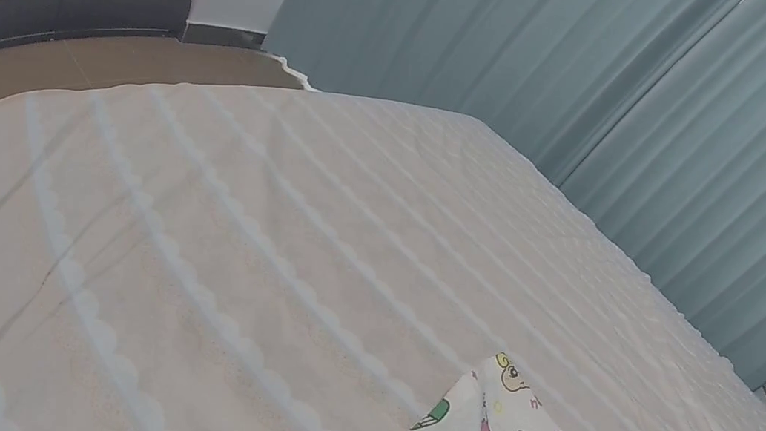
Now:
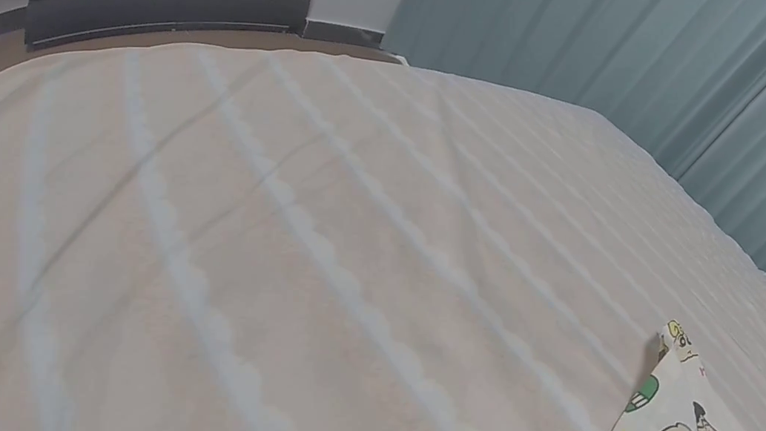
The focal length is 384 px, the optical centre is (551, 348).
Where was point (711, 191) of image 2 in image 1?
[594, 194]
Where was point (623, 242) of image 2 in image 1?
[467, 267]
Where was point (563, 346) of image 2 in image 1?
[363, 407]
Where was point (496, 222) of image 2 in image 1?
[305, 270]
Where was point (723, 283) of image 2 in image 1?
[590, 295]
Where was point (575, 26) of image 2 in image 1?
[459, 28]
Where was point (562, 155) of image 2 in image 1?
[413, 174]
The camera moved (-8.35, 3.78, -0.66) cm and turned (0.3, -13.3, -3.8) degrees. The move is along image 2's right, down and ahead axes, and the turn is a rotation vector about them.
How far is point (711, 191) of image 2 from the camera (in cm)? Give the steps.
In image 1: (594, 194)
Lens distortion: too large to triangulate
Depth ≈ 133.2 cm
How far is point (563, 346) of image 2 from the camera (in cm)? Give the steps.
In image 1: (363, 407)
Lens distortion: too large to triangulate
Depth ≈ 28.6 cm
